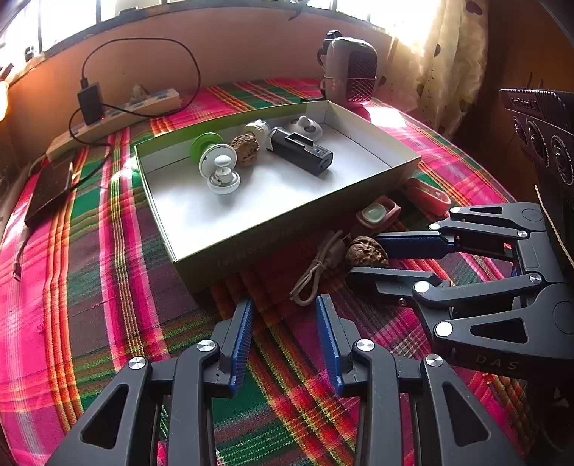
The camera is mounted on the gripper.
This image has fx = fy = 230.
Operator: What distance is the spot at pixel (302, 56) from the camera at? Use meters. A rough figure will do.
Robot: ~0.47 m
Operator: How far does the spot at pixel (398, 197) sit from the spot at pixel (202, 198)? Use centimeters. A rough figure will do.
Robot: ~18 cm
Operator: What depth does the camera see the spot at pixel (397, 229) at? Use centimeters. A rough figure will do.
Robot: ~18 cm
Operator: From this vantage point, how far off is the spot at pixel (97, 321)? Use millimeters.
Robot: ~105 mm
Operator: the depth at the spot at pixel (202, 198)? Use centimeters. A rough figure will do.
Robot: ~18 cm
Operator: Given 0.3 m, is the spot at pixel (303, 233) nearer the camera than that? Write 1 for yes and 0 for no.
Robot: 1
